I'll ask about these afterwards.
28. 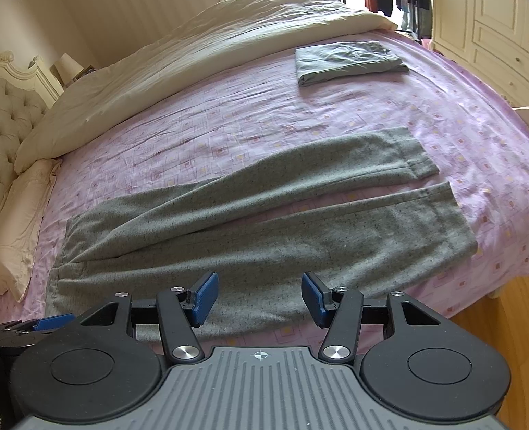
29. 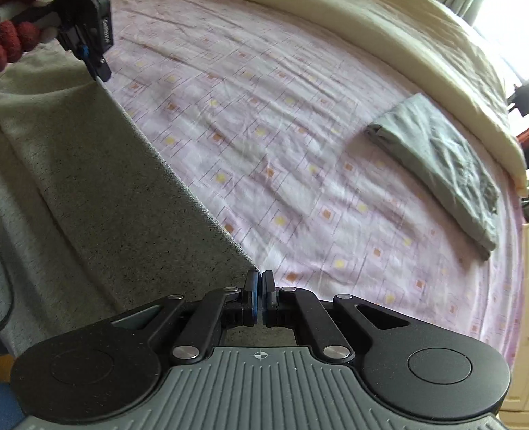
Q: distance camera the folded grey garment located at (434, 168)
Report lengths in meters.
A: It's about 0.34 metres away.
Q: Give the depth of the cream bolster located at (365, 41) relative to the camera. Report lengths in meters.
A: Roughly 0.47 metres from the viewpoint.
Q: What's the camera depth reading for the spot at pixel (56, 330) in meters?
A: The depth is 0.15 metres.
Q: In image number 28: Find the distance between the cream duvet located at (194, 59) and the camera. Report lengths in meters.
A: 0.81 metres or so.
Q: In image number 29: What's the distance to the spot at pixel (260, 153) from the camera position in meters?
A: The spot at pixel (260, 153) sits about 0.30 metres away.
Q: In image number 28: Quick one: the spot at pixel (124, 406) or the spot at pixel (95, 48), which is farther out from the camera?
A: The spot at pixel (95, 48) sits farther back.
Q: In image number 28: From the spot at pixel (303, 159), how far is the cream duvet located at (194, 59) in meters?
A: I'd say 0.70 metres.
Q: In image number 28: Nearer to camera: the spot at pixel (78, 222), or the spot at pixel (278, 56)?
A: The spot at pixel (78, 222), I think.
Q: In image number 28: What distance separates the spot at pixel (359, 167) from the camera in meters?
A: 0.41 metres, roughly.
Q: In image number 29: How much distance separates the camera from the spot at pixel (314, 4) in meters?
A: 0.46 metres.
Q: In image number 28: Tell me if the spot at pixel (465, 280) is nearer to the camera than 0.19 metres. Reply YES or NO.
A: NO
